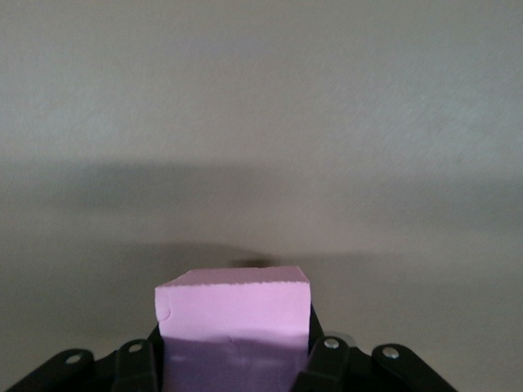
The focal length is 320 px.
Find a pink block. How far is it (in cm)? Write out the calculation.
Pixel: (233, 322)
Edges: (159, 329), (308, 329)
Size in pixels = 308 - 159 = 149 px
Real size ≈ 5.8 cm
Depth = focal length · real size / size in pixels = 320 · 5.8 / 149 = 12.5 cm
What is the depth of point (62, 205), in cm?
20.9
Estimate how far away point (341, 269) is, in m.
0.203
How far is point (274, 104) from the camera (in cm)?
19.2
